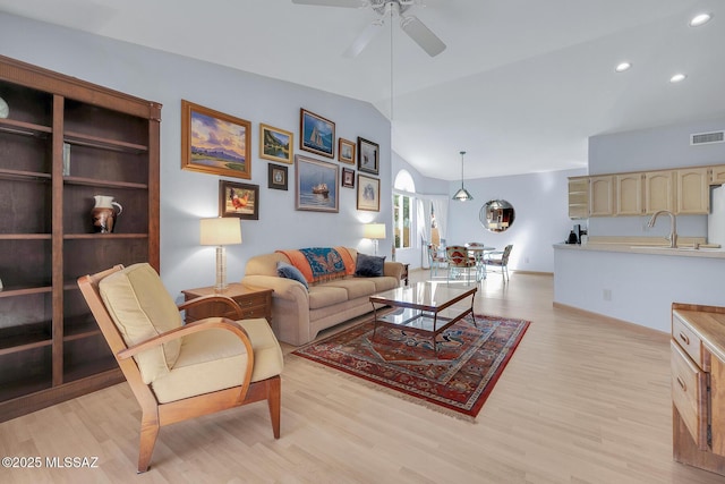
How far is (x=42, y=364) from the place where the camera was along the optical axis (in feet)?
7.57

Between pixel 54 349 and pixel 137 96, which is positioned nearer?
pixel 54 349

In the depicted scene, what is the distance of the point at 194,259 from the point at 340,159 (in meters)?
2.71

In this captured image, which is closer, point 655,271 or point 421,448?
point 421,448

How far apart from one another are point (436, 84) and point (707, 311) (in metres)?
4.14

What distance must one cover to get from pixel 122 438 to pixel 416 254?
7796mm

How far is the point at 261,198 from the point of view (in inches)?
152

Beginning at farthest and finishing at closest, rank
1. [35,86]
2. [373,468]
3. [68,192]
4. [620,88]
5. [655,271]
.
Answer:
[620,88] > [655,271] > [68,192] > [35,86] > [373,468]

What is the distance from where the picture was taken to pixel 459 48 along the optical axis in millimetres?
3574

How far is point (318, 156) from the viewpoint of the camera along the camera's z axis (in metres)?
4.66

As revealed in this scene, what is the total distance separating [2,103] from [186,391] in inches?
84.5

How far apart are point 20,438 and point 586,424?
3.21 meters

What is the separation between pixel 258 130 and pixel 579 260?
14.7ft

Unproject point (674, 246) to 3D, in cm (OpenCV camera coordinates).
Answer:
(327, 5, 332)

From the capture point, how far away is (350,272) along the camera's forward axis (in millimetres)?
4691

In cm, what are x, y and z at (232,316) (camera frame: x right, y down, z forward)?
(-115, 67, 283)

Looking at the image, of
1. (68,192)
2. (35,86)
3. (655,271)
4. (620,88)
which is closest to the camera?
(35,86)

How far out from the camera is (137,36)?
8.70 feet

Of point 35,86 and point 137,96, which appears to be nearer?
point 35,86

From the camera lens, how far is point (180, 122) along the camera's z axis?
122 inches

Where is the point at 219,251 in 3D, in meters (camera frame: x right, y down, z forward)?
(-1.40, 0.09, 3.11)

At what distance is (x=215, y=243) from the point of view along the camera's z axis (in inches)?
116

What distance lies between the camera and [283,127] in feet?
13.6
